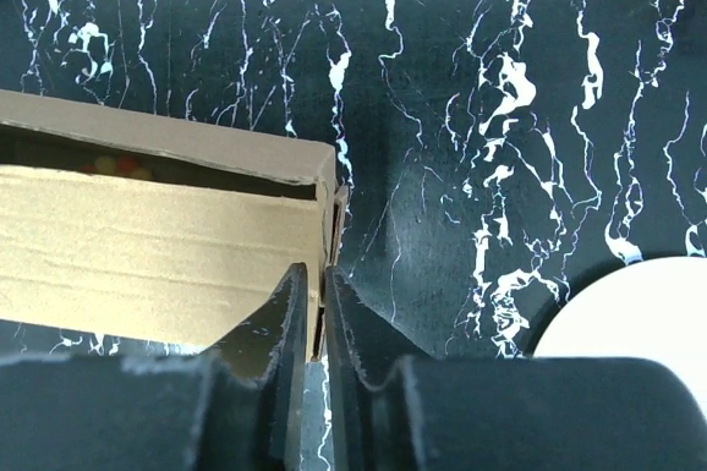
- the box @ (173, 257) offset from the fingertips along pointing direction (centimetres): 1.7
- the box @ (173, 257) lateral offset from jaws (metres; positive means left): +0.051
